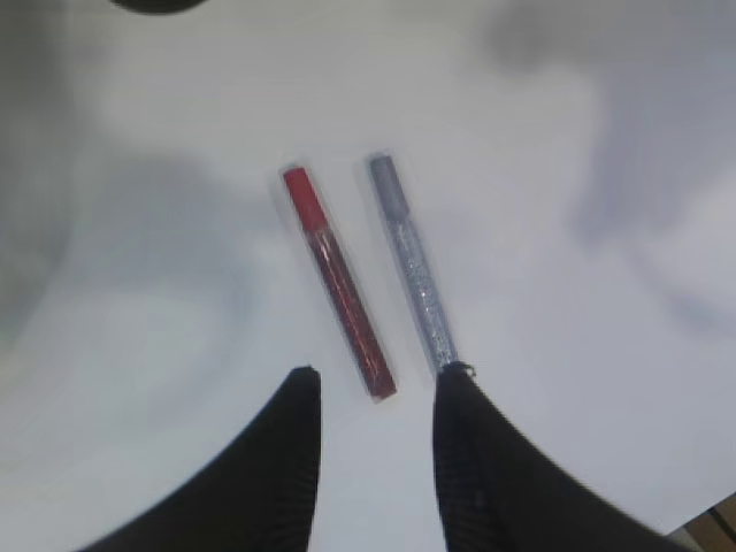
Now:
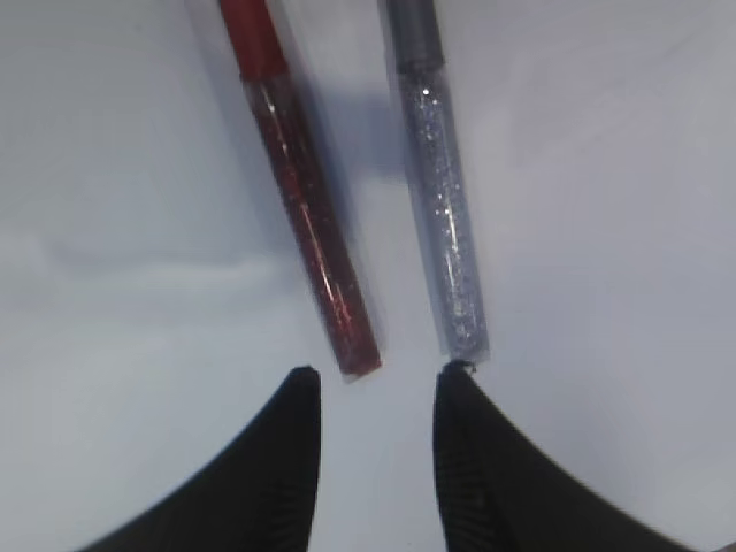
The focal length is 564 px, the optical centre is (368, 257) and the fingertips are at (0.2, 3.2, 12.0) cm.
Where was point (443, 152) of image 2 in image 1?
[415, 256]
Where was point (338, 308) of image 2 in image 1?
[366, 352]
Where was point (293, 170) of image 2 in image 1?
[333, 272]
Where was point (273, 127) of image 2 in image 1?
[321, 252]
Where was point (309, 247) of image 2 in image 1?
[345, 316]
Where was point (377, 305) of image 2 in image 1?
[390, 352]
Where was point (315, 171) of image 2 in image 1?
[345, 272]
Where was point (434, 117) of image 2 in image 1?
[407, 238]
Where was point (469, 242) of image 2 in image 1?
[439, 304]
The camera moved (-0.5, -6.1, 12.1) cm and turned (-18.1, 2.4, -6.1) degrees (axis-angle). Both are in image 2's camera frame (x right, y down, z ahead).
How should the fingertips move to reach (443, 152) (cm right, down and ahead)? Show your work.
Same point in image 1: (415, 256)
Lens distortion: small
With the camera's turn undone = (415, 256) rotated by (18.1, -2.4, 6.1) degrees = (403, 76)
Disparity in y = 76 - 152 = -76 px
Pixels from centre = 76 - 257 = -181 px
Depth = (focal length · move down - pixels from centre · move ahead) / disparity = (564 · (-6.1) - (-181) · 12.1) / (-76) = (-3440.4 - (-2190.1)) / (-76) = -1250.3 / (-76) = 16.5 cm
Right of the camera = (x - centre x) · depth / focal length = (443 - 368) · 16.5 / 564 = 2.2 cm
Down from the camera = (y - centre y) · depth / focal length = (152 - 257) · 16.5 / 564 = -3.1 cm
From the fingertips = (right, down, depth) - fingertips = (2.2, -3.1, 16.5) - (0.2, 3.2, 12.0) = (2.0, -6.3, 4.5) cm
Between the fingers? no
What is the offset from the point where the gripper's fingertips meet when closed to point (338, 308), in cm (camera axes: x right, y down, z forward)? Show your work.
Same point in image 1: (366, 352)
Lens distortion: small
With the camera's turn undone = (366, 352) rotated by (18.1, -2.4, 6.1) degrees = (342, 171)
Disparity in y = 171 - 308 = -137 px
Pixels from centre = 171 - 257 = -86 px
Depth = (focal length · move down - pixels from centre · move ahead) / disparity = (564 · (-6.1) - (-86) · 12.1) / (-137) = (-3440.4 - (-1040.6)) / (-137) = -2399.8 / (-137) = 17.5 cm
Right of the camera = (x - centre x) · depth / focal length = (338 - 368) · 17.5 / 564 = -0.9 cm
Down from the camera = (y - centre y) · depth / focal length = (308 - 257) · 17.5 / 564 = 1.6 cm
From the fingertips = (right, down, depth) - fingertips = (-0.9, 1.6, 17.5) - (0.2, 3.2, 12.0) = (-1.1, -1.6, 5.5) cm
Between the fingers? no
